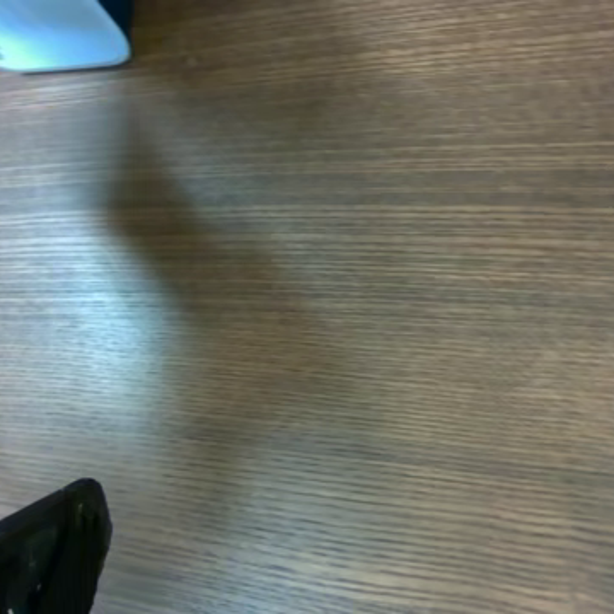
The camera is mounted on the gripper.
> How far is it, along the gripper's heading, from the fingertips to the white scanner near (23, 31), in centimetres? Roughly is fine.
Approx. 20 centimetres.
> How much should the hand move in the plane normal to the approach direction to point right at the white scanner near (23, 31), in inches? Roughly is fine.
The gripper should go 6 inches to the left and 3 inches up.
